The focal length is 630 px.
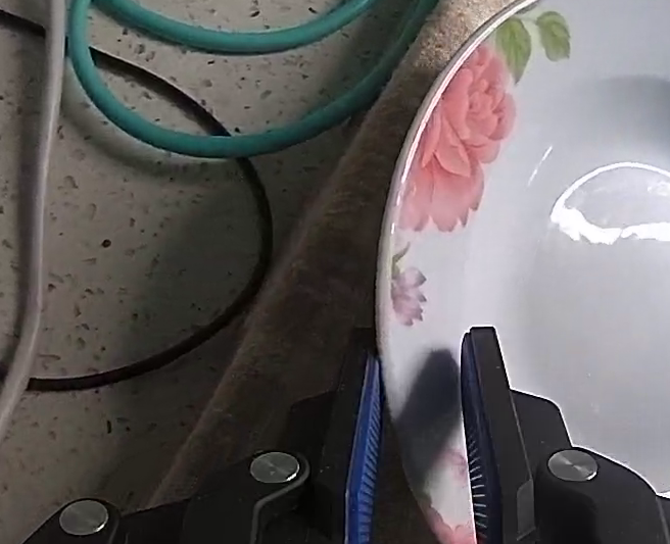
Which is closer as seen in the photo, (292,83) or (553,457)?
(553,457)

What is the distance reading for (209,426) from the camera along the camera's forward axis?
0.466ft

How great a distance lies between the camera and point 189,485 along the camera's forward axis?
0.14m

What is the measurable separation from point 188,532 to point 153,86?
0.492ft

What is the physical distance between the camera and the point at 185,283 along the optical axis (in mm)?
181

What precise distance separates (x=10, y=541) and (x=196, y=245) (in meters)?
0.11

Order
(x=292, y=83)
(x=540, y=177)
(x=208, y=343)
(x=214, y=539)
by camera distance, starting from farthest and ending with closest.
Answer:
(x=292, y=83), (x=208, y=343), (x=540, y=177), (x=214, y=539)

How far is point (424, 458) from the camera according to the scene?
12.1 centimetres

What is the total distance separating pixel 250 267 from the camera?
0.614ft

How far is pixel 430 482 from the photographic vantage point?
121 millimetres

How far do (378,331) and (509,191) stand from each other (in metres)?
0.05

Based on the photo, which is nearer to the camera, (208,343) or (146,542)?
(146,542)

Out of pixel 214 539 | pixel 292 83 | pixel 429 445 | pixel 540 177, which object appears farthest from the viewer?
pixel 292 83

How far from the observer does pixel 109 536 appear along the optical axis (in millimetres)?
73

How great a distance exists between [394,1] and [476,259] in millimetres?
125

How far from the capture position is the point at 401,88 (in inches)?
6.56

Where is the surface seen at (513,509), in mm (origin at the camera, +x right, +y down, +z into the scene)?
(22, 32, 76)

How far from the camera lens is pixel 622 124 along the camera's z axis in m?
0.16

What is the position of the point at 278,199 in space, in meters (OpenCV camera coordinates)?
(-0.018, -0.022, 0.192)

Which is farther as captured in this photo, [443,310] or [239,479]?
[443,310]

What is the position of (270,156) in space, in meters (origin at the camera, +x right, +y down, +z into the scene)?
(-0.021, -0.036, 0.195)

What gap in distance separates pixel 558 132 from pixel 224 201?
9.9cm

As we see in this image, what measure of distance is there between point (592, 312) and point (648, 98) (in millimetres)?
63
